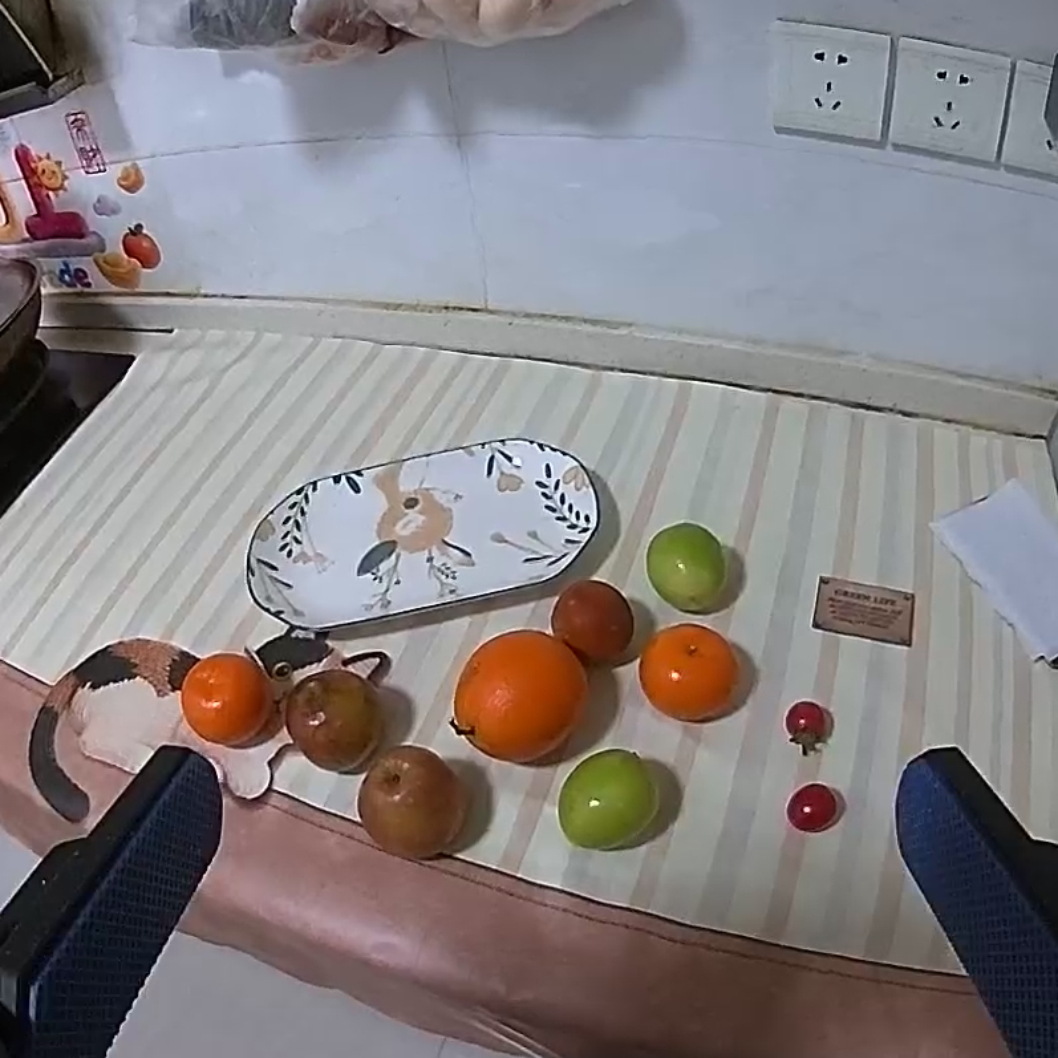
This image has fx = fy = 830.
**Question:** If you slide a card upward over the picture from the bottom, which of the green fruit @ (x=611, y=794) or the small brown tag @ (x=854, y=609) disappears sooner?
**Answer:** the green fruit

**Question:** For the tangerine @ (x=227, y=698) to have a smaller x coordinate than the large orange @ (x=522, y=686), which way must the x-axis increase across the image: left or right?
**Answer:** right

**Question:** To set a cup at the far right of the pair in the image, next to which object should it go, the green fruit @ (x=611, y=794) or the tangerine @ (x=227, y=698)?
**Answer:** the green fruit

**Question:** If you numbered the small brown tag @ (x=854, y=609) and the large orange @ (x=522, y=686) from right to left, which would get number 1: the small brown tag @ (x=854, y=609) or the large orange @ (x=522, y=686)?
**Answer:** the small brown tag

